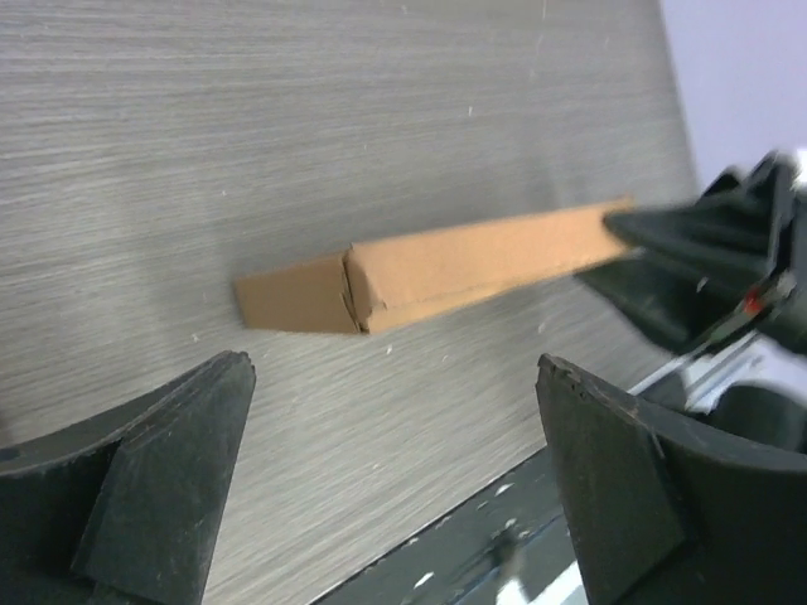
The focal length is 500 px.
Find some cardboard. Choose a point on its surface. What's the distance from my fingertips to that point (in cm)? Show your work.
Where the fingertips would meet: at (393, 365), depth ~ 14.9 cm
Cardboard: at (376, 286), depth ~ 17.7 cm
Forward = object depth - fingertip depth = 17.7 - 14.9 = 2.8 cm
Right of the fingertips ~ -0.7 cm
Down from the fingertips ~ -2.5 cm
Straight-line distance = sqrt(forward**2 + right**2 + down**2) = sqrt(2.8**2 + (-0.7)**2 + (-2.5)**2) = 3.8 cm
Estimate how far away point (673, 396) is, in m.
0.53
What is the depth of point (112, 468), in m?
0.08
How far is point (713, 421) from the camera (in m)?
0.41
